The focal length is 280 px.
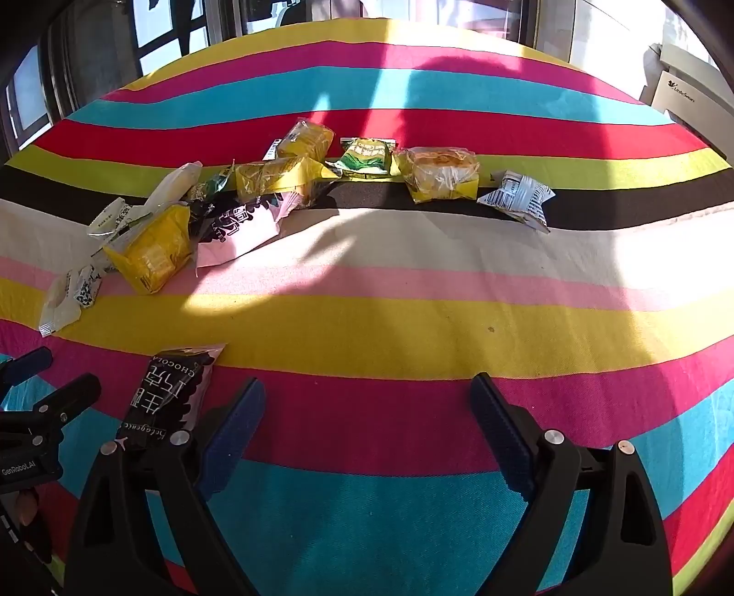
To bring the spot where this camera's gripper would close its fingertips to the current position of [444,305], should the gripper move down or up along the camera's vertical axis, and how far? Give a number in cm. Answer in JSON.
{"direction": "up", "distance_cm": 3.6}

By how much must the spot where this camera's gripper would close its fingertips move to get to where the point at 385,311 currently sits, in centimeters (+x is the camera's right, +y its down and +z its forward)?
(0.8, -3.3, 1.6)

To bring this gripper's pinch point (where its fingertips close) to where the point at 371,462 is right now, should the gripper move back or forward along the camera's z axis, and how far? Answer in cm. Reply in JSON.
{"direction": "back", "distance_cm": 2.9}

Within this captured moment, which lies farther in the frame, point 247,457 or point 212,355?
point 212,355

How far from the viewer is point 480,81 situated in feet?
0.770

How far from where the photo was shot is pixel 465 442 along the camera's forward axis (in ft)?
0.340

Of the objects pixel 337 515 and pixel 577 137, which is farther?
pixel 577 137

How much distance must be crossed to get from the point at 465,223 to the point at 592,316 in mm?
112

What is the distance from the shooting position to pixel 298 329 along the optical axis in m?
0.139

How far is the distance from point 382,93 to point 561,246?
0.243m

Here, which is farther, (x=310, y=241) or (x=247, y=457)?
(x=310, y=241)

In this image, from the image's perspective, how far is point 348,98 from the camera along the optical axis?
25.2 centimetres

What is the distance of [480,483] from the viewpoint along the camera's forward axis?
92mm

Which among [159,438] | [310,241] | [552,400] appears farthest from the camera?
[310,241]

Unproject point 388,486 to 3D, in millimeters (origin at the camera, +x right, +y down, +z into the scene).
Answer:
(8, 71, 94)

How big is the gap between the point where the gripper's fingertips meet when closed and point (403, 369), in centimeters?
1.7

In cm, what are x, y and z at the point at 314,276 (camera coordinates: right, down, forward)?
(-3.2, -1.6, 16.1)

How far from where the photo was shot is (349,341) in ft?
0.443

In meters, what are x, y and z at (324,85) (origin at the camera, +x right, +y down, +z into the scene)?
(-0.050, -0.249, 0.246)

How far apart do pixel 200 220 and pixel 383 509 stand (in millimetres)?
226

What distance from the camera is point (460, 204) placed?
0.677 feet

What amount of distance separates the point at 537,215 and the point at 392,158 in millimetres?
132

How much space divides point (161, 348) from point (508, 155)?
0.328m

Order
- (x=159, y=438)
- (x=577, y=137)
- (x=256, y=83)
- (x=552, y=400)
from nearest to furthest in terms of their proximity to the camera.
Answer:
(x=159, y=438), (x=552, y=400), (x=577, y=137), (x=256, y=83)

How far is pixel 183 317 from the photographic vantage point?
0.145 metres

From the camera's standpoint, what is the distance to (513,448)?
0.228 ft

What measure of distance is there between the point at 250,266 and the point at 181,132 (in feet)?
0.860
